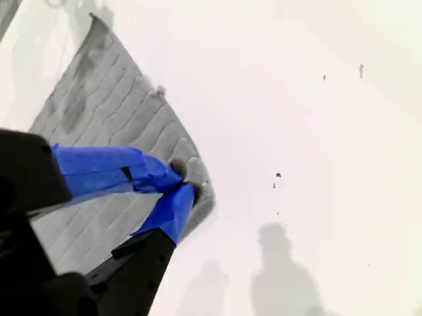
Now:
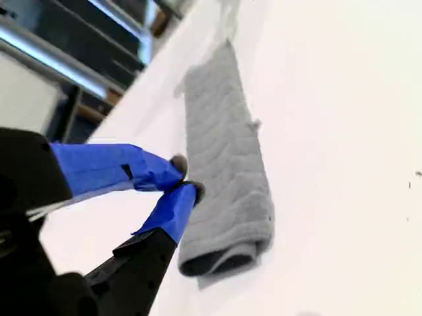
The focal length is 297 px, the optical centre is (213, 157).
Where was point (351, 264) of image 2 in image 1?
[245, 257]
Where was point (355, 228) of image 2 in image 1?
[243, 225]
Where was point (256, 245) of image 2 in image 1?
hidden
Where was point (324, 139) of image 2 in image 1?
[202, 144]
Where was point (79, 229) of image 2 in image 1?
out of view
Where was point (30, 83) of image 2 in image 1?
out of view
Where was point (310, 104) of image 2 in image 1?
[183, 108]
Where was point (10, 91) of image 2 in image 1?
out of view
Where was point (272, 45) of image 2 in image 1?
[132, 41]
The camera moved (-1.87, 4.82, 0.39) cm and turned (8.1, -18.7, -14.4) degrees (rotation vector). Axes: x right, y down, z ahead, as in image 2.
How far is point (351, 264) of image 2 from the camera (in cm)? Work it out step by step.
Match in image 1: (245, 257)
Lens distortion: small
Corrected for the turn = (245, 257) rotated by (-8.1, 18.7, 14.4) degrees = (318, 336)
Shift in y = 336 - 264 = 72 px
Pixels from centre = 336 - 157 = 179 px
Depth = (focal length · move down - pixels from centre · move ahead) / shift = (297 · 4.82 - 179 · 0.39) / 72 = (1431.54 - 69.81) / 72 = 1361.73 / 72 = 18.9 cm
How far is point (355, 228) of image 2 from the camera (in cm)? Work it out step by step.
Match in image 1: (243, 225)
Lens distortion: small
Corrected for the turn = (243, 225) rotated by (-8.1, 18.7, 14.4) degrees = (324, 298)
Shift in y = 298 - 228 = 70 px
Pixels from centre = 298 - 157 = 141 px
Depth = (focal length · move down - pixels from centre · move ahead) / shift = (297 · 4.82 - 141 · 0.39) / 70 = (1431.54 - 54.99) / 70 = 1376.55 / 70 = 19.7 cm
